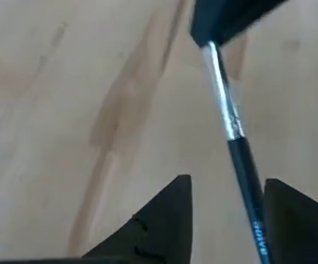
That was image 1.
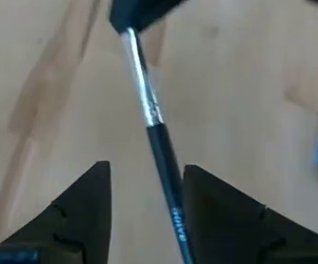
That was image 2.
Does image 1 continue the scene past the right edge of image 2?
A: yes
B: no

B

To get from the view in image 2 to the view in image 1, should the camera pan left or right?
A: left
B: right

A

